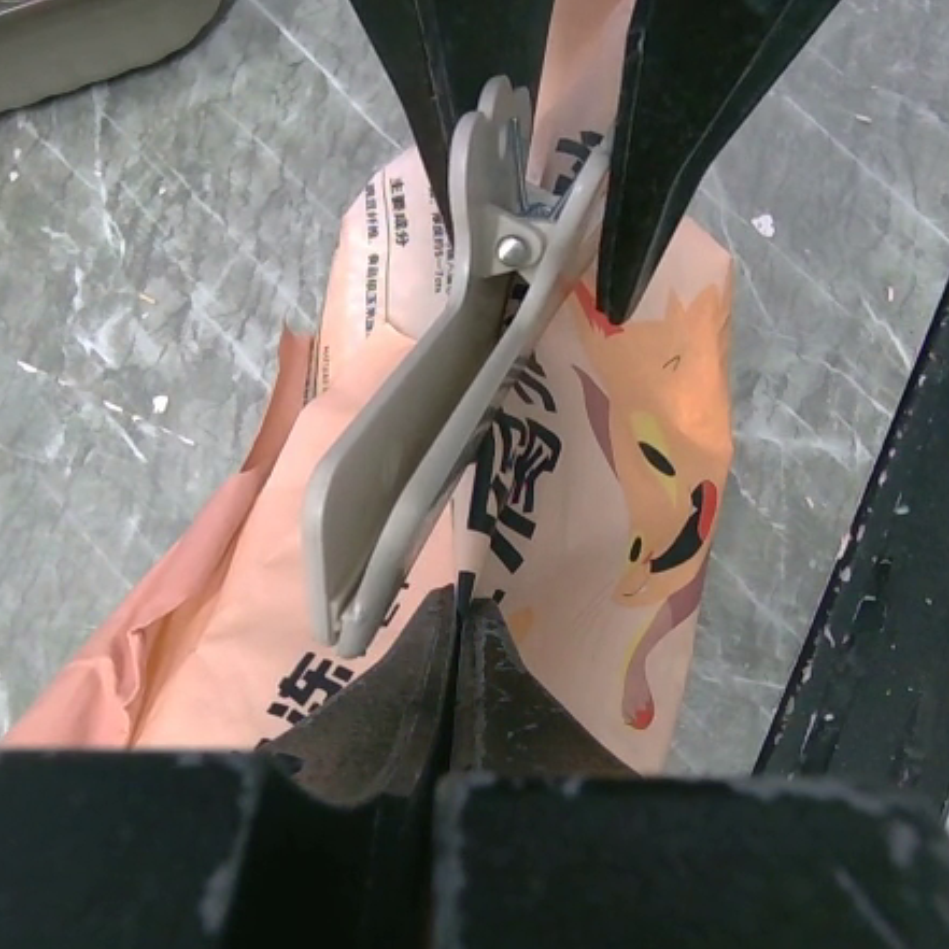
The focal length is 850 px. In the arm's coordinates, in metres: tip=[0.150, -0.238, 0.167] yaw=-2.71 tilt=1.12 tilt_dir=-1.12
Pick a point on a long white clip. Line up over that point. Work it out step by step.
Long white clip: pixel (386, 476)
Going straight down, the gripper lands at: (498, 666)
Offset right in the image ≈ -0.007 m
Offset up in the image ≈ 0.011 m
Image right, in the arm's axes = (cos(yaw), sin(yaw)) = (cos(-2.71), sin(-2.71)) = (-0.908, -0.418)
Image up, in the arm's axes = (-sin(yaw), cos(yaw)) = (0.418, -0.908)
Move = offset right × image right + offset up × image up = -0.007 × (-0.908, -0.418) + 0.011 × (0.418, -0.908) = (0.011, -0.007) m
Target = tip + move = (0.150, -0.238) + (0.011, -0.007) = (0.161, -0.245) m
Distance to move = √(0.011² + (-0.007)²) = 0.013 m
Lined up already (within 0.02 m)? 0.013 < 0.02, so yes
